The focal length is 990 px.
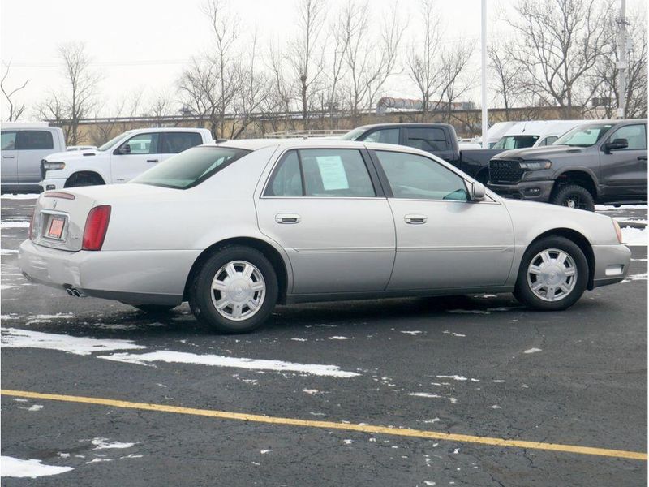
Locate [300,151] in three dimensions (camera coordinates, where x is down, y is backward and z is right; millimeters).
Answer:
(-746, -7988, -194)

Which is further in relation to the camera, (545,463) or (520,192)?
(520,192)

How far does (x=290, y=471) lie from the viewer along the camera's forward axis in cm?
432

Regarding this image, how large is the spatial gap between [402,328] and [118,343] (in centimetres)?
223

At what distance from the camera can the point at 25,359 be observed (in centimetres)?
654

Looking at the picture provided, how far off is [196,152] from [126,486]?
4.65m

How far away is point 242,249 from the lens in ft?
24.6

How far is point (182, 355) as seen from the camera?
266 inches

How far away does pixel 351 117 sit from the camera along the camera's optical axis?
44844 millimetres

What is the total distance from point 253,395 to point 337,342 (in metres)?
1.72

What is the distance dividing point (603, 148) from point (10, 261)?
9842 millimetres

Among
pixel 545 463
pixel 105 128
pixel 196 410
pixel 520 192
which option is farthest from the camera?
pixel 105 128

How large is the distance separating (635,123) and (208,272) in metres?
11.8

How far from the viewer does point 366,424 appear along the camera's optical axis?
5066 mm

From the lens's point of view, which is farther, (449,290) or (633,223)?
(633,223)

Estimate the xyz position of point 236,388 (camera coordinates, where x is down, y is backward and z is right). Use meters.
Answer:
(0.85, -5.82, -0.52)

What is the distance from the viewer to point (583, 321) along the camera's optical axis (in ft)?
27.0

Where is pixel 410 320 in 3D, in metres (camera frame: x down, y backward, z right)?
(0.64, -8.25, 0.72)

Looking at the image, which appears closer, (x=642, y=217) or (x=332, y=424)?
(x=332, y=424)

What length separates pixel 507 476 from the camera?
4.28m

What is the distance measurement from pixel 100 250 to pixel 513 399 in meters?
3.20

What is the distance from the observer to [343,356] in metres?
6.75

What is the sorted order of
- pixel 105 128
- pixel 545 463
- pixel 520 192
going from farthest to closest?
pixel 105 128, pixel 520 192, pixel 545 463
